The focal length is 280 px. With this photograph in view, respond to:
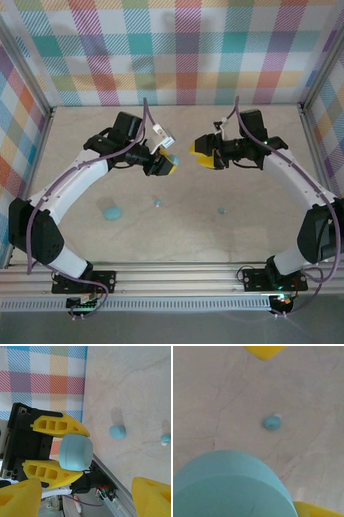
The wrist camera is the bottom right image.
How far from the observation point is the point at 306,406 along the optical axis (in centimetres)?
41.0

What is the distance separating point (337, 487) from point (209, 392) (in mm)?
205

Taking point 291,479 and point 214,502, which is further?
point 291,479

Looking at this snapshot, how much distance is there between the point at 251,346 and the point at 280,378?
28.7 centimetres

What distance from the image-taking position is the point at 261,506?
70mm

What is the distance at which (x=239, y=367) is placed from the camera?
39.2cm

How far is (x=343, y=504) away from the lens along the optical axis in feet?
1.234

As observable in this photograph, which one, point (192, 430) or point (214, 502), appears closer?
point (214, 502)

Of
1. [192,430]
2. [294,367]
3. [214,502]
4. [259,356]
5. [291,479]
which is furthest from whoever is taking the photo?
[294,367]

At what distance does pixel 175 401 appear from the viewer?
1.110ft

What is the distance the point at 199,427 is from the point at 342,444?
0.202 meters

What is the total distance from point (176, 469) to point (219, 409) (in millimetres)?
94

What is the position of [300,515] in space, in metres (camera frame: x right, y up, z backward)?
(0.011, -0.022, -0.079)

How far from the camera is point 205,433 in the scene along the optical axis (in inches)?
13.35

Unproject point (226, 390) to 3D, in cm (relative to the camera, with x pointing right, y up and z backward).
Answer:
(-4.3, 5.4, -37.0)

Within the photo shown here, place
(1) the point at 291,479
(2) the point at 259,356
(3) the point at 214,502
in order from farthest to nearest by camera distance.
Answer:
(1) the point at 291,479
(2) the point at 259,356
(3) the point at 214,502

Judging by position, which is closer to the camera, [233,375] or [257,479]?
[257,479]

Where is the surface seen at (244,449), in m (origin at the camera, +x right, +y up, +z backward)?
(-0.018, -0.022, -0.351)

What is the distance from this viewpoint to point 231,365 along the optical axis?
15.25 inches

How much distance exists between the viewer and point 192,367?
0.364 metres

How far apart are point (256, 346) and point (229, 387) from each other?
250mm

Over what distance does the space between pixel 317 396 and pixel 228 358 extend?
0.462 ft

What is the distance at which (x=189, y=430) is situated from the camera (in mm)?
333
